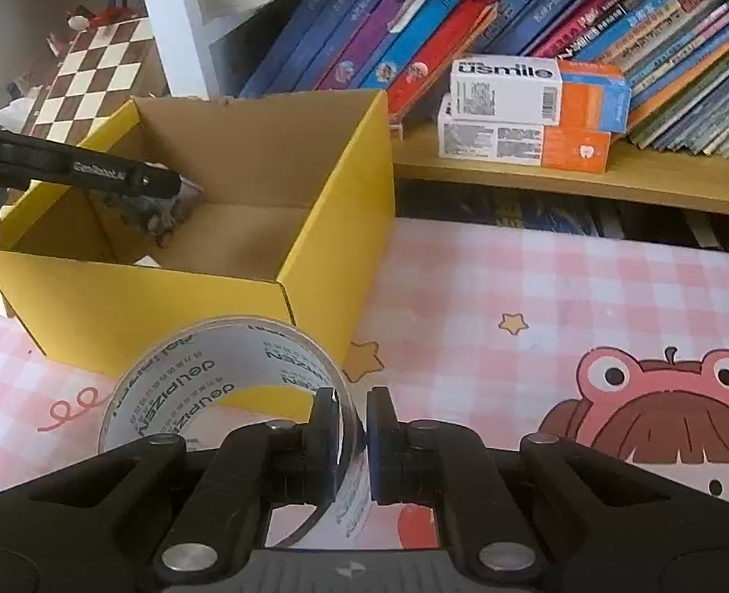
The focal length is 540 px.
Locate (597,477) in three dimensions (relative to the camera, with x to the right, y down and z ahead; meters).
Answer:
(0.036, 0.028, 0.075)

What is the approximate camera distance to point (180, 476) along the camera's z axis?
0.082 metres

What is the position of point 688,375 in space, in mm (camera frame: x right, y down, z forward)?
(219, 55, 314)

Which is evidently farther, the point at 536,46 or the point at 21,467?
the point at 536,46

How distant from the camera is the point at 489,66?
396mm

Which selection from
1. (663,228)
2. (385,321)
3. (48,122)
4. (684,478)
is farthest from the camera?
(663,228)

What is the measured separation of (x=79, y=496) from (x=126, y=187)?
0.211 metres

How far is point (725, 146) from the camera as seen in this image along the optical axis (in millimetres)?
416

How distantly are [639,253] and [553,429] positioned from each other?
0.187 m

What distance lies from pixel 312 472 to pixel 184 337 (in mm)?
77

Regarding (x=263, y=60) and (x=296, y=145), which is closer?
(x=296, y=145)

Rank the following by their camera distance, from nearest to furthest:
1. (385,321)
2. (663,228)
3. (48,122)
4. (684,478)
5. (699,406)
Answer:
(684,478)
(699,406)
(385,321)
(48,122)
(663,228)

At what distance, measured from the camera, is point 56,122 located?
0.454 m

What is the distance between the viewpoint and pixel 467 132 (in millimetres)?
425

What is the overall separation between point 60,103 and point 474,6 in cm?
41.1

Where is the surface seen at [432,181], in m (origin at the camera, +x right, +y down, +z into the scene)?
(0.065, -0.108, 0.500)

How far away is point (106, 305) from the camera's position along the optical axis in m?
0.291

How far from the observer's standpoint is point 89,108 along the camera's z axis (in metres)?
0.445

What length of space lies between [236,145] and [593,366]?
1.101 ft

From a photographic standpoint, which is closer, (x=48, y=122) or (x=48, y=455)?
(x=48, y=455)

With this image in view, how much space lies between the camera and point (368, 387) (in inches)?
13.42

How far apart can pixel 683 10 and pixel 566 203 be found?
215mm

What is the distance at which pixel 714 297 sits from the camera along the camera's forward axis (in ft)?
1.176
